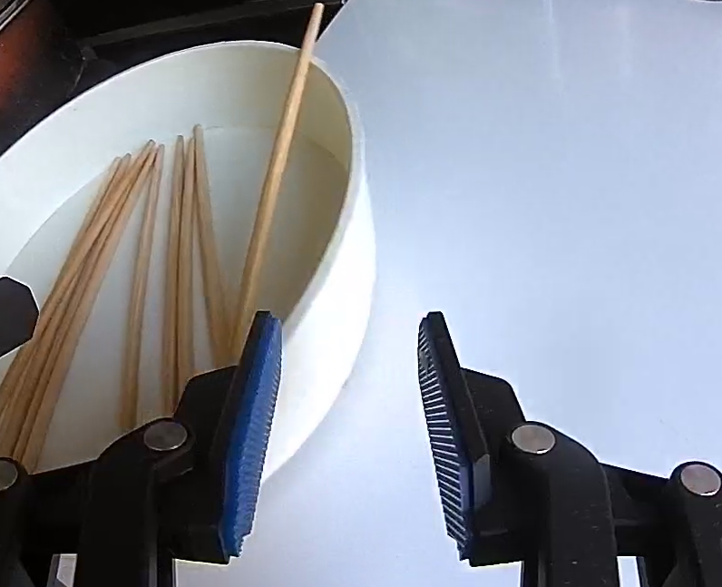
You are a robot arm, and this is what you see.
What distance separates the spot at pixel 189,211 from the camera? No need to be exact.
12 inches
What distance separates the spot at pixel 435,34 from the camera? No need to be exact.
15 inches
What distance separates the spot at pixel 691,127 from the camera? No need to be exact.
10 inches
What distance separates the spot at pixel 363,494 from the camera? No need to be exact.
8 inches
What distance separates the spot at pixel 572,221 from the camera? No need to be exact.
10 inches
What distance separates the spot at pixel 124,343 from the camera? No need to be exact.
10 inches
